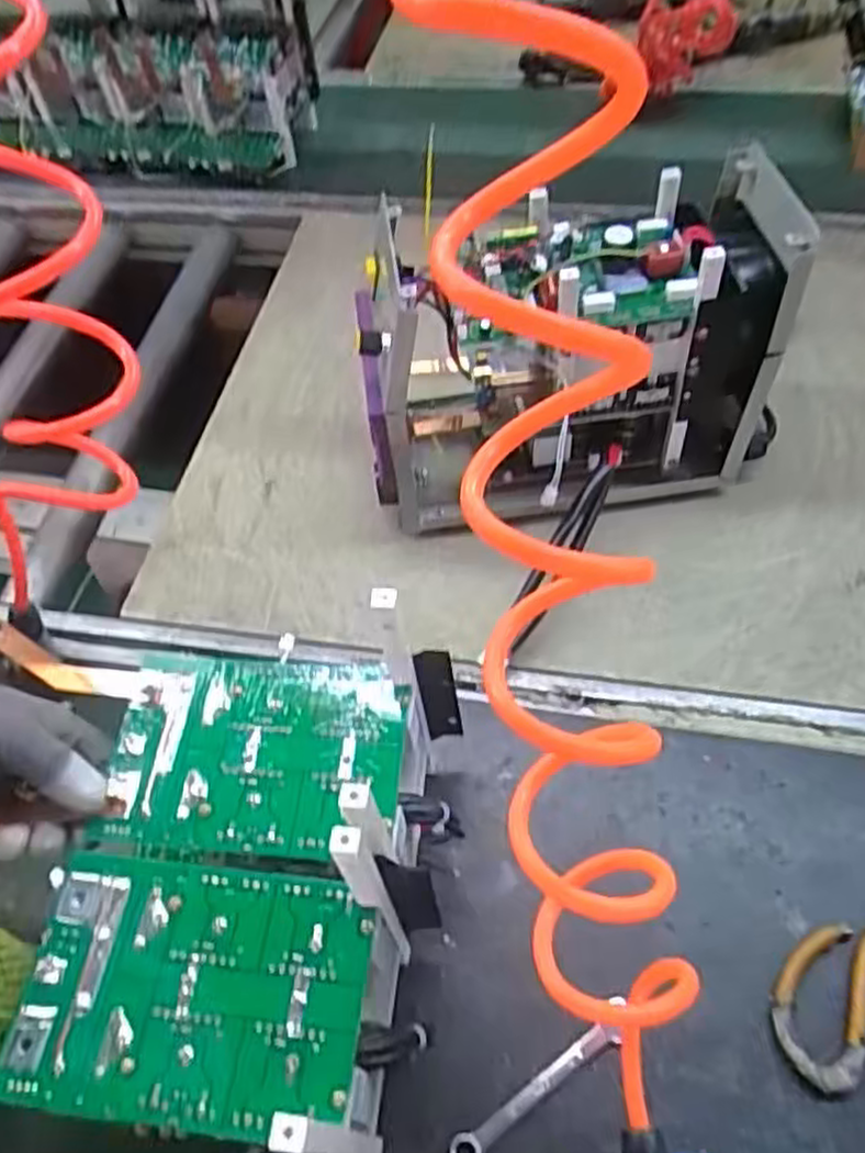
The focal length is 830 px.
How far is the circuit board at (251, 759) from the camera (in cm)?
46.5
